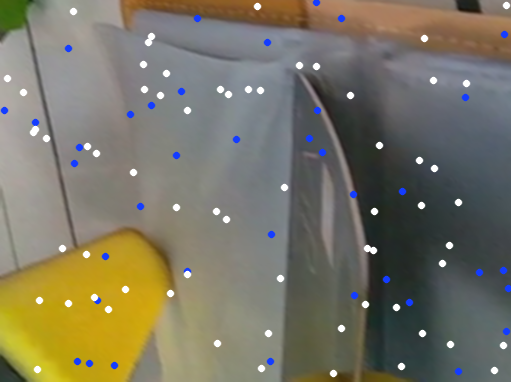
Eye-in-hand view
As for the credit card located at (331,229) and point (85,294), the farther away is point (85,294).
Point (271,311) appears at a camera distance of 0.139 metres.
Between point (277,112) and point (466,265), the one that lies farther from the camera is point (277,112).
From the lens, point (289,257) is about 0.131 metres away.
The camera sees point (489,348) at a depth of 0.098 metres.
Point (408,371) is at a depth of 0.115 metres.
